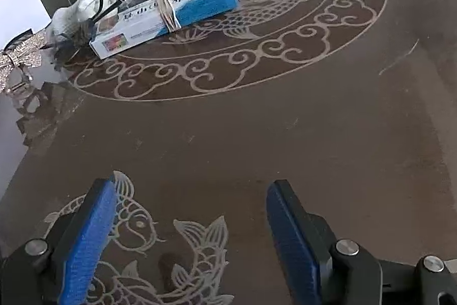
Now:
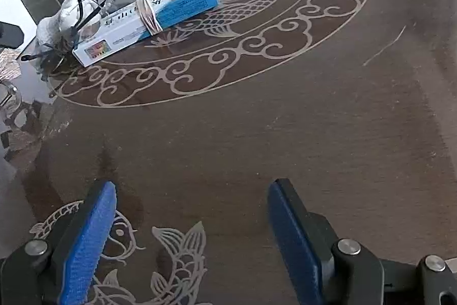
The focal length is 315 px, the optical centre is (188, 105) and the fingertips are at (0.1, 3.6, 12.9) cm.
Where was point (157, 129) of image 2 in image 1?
[175, 125]
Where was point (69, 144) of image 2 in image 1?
[85, 135]
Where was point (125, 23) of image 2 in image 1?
[144, 19]
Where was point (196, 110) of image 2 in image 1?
[216, 108]
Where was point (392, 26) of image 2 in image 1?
[404, 38]
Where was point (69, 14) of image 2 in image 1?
[88, 6]
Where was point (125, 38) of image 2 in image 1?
[143, 34]
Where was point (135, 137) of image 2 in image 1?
[152, 131]
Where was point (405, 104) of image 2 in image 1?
[411, 115]
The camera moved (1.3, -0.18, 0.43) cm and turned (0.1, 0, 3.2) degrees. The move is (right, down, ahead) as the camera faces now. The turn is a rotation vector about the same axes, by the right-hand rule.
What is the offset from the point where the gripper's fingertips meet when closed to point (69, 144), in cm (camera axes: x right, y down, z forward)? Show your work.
In image 1: (85, 135)
Lens distortion: too large to triangulate
Depth ~ 21.5 cm
Right of the camera ~ -8.6 cm
Down from the camera ~ 2.8 cm
From the fingertips = (right, down, depth) - fingertips = (-8.6, 2.8, 21.5) - (0.1, 3.6, 12.9) = (-8.7, -0.8, 8.6) cm
Would the fingertips close on that exact spot? no
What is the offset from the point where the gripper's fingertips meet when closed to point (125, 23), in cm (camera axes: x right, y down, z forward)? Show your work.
In image 1: (144, 19)
Lens distortion: too large to triangulate
Depth ~ 27.6 cm
Right of the camera ~ -5.8 cm
Down from the camera ~ -7.5 cm
From the fingertips = (right, down, depth) - fingertips = (-5.8, -7.5, 27.6) - (0.1, 3.6, 12.9) = (-5.9, -11.1, 14.7) cm
Would the fingertips close on that exact spot? no
